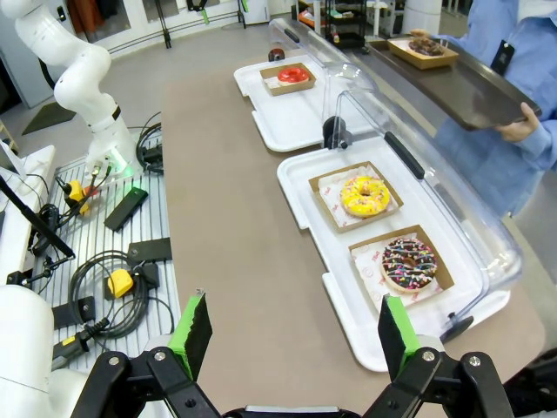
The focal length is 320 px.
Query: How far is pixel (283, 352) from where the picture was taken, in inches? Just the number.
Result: 17.7
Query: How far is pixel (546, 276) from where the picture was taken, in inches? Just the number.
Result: 53.8
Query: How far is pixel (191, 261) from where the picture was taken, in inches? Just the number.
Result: 22.0
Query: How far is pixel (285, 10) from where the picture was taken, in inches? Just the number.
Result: 140.9
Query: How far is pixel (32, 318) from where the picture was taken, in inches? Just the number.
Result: 10.9
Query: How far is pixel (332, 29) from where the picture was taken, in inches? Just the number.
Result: 119.7
